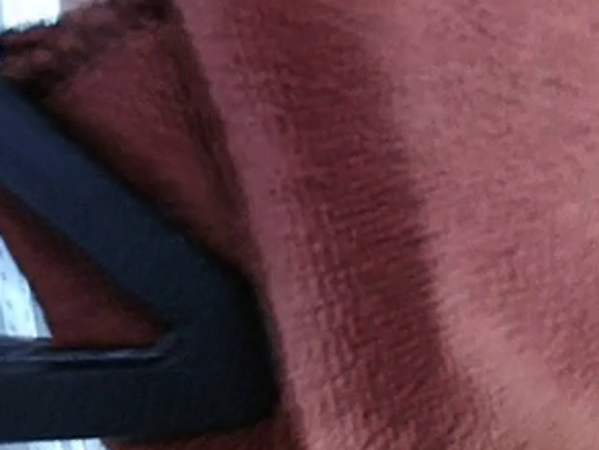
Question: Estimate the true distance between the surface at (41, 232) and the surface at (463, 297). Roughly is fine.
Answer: 2 inches

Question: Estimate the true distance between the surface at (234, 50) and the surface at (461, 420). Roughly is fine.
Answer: 2 inches

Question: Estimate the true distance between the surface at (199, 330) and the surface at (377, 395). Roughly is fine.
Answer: 1 inch

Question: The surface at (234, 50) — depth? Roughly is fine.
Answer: 3 inches

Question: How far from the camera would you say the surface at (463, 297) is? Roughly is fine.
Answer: 3 inches

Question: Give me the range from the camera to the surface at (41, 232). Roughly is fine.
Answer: 3 inches

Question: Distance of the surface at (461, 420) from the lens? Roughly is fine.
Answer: 3 inches

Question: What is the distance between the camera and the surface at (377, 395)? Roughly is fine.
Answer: 3 inches

